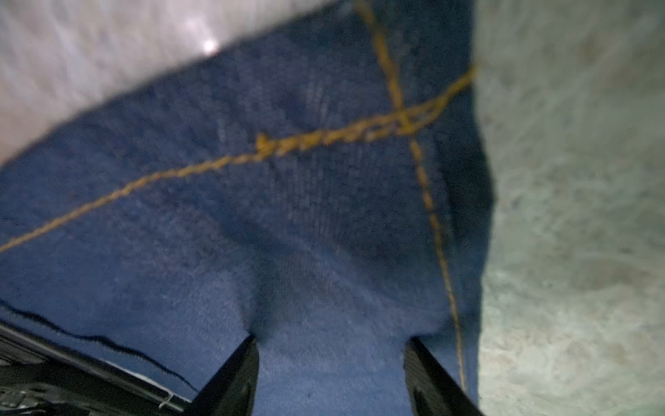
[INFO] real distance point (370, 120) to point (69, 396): 21 cm
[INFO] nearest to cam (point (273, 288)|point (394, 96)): point (394, 96)
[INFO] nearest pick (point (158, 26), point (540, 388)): point (158, 26)
